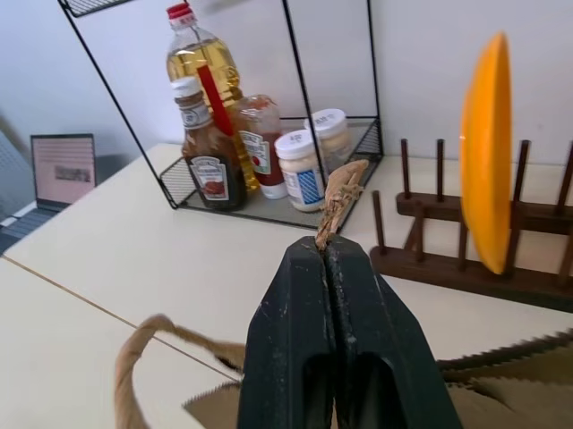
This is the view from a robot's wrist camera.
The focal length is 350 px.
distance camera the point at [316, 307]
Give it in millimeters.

65

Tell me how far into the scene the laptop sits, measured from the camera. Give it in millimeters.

1022

